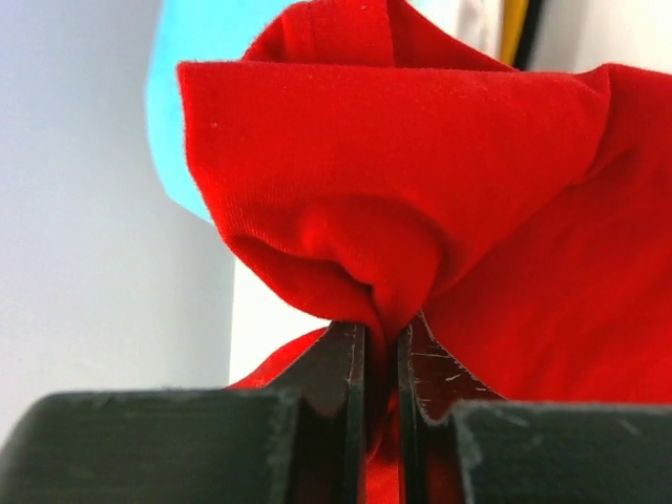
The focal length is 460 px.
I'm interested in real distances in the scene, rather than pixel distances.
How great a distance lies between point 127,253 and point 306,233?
407 mm

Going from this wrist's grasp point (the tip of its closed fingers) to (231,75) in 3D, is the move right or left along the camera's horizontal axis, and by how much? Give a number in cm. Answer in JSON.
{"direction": "left", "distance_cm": 3.6}

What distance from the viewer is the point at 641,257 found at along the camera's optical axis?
0.431 feet

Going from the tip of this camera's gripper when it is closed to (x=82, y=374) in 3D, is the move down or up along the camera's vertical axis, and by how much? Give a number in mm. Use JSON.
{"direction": "down", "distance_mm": 98}

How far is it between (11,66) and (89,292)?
0.196 metres

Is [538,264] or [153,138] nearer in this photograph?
[538,264]

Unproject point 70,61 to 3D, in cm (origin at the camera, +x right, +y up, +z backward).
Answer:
(-21.6, 15.6, -39.3)

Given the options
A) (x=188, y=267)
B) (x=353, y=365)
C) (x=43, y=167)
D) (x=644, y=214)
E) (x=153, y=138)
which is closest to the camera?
(x=353, y=365)

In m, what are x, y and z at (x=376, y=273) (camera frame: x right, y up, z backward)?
(0.009, -0.005, -0.102)

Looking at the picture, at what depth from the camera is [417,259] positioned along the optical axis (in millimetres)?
103

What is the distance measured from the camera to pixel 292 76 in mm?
92

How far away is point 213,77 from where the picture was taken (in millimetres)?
93

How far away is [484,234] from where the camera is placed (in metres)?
0.108

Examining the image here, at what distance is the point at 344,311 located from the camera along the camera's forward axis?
108 mm

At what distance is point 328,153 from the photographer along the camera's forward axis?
0.093 metres

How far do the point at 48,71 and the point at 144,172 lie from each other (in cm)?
10.7

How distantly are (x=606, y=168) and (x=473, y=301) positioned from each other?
0.184 ft

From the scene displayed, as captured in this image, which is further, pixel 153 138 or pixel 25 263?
pixel 25 263

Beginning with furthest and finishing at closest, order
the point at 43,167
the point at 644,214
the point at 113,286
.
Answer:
1. the point at 113,286
2. the point at 43,167
3. the point at 644,214

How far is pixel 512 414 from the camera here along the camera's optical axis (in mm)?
38

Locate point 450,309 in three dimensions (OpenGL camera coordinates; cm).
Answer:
(3.6, -1.8, -13.9)

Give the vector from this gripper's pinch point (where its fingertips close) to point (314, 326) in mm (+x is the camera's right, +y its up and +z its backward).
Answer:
(-33, -43, -237)

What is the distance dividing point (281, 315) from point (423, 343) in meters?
0.330

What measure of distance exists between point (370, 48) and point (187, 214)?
0.417 metres

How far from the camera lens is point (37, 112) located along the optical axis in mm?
387

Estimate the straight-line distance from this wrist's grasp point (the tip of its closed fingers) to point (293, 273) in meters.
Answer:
0.049
